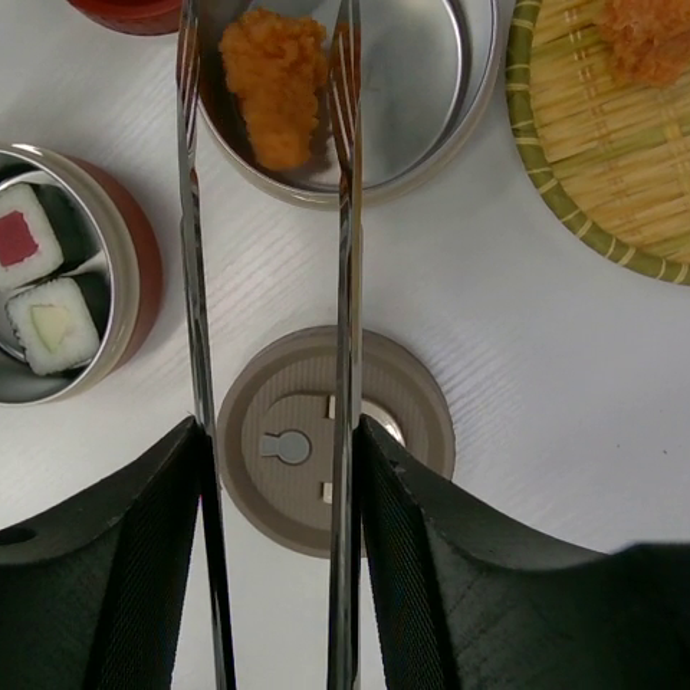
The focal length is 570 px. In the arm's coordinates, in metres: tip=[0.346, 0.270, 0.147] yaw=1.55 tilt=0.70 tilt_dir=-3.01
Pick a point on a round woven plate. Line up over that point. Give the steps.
Round woven plate: pixel (641, 168)
Spot straight below the gripper: (312, 347)
Offset right in the picture ~ 0.133 m
Offset up in the picture ~ 0.079 m
Picture right, in the arm's axes = (cos(yaw), sin(yaw)) = (cos(1.55), sin(1.55)) = (0.021, 1.000)
Picture up, in the arm's axes = (-sin(yaw), cos(yaw)) = (-1.000, 0.021)
Move = offset right * picture right + offset up * picture up = 0.133 * (0.021, 1.000) + 0.079 * (-1.000, 0.021) = (-0.076, 0.135) m
Goal = tip + move = (0.346, 0.270) + (-0.076, 0.135) = (0.270, 0.405) m
Length of the move = sqrt((-0.076)**2 + 0.135**2) = 0.155 m
Already lined up (within 0.02 m)? 0.155 >= 0.02, so no
